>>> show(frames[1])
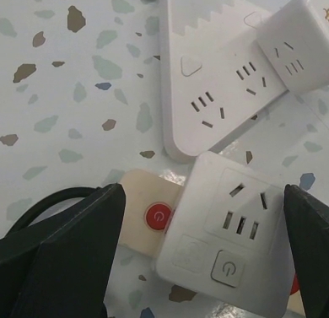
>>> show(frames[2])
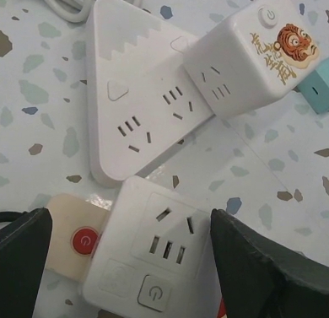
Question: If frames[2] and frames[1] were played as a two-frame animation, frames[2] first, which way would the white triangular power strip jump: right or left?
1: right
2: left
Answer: 1

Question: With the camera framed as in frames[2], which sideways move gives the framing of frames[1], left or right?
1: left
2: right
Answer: 1

